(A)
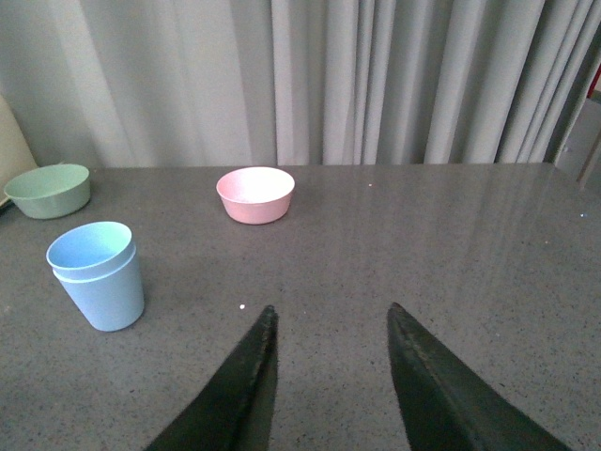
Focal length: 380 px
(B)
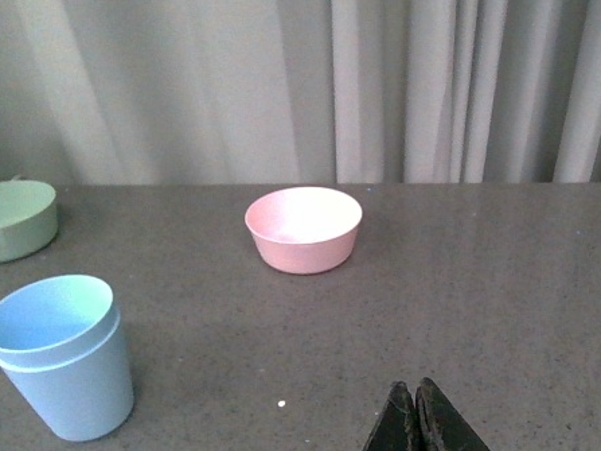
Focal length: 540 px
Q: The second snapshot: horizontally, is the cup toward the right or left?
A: Left.
